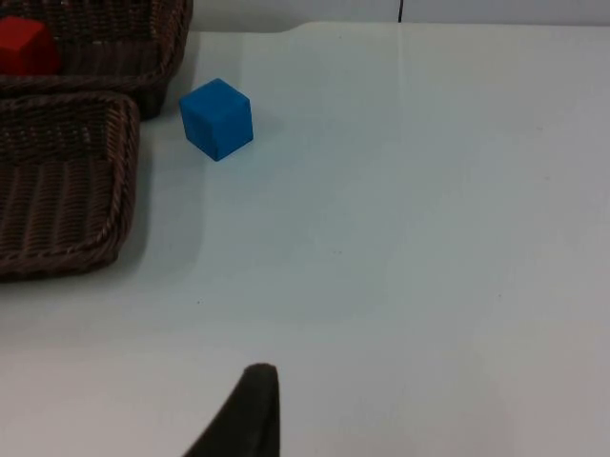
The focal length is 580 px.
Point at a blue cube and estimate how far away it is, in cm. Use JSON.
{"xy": [216, 118], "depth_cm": 53.5}
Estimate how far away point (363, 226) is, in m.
0.514
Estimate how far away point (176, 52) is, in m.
0.574
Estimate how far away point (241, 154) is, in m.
0.577
